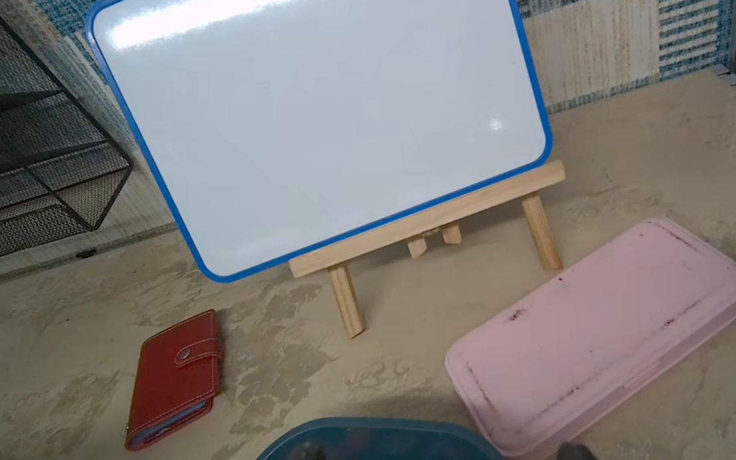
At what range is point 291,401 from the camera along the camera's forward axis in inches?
15.22

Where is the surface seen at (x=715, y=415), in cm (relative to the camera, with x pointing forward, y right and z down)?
(24.1, 21.0, 10.4)

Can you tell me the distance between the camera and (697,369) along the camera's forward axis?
26.2cm

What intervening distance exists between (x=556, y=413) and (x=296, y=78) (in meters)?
0.28

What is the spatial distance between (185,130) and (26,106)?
15.70 inches

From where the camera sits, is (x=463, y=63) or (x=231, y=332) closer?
(x=463, y=63)

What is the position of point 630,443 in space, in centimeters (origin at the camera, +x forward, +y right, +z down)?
(25.2, 16.0, 12.1)

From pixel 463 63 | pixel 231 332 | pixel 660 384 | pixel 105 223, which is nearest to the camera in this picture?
pixel 660 384

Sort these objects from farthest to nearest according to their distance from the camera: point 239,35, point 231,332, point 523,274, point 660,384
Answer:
point 231,332, point 523,274, point 239,35, point 660,384

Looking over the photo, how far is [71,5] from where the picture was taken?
1.843 ft

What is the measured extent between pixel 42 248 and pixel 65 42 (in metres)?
0.32

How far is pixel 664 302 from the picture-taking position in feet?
0.89

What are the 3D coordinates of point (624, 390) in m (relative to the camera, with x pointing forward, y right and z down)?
(0.258, 0.160, 0.093)

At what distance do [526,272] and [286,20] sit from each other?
0.877ft

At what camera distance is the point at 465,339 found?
1.043 ft

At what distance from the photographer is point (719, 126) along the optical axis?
398 mm

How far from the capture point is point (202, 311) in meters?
0.53

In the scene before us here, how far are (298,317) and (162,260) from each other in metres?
0.29

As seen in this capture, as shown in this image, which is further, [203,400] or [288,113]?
[203,400]

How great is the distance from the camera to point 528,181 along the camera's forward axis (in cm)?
32.6

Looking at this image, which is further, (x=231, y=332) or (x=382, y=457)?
(x=231, y=332)

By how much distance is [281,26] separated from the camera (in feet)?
1.09

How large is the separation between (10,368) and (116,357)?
165mm
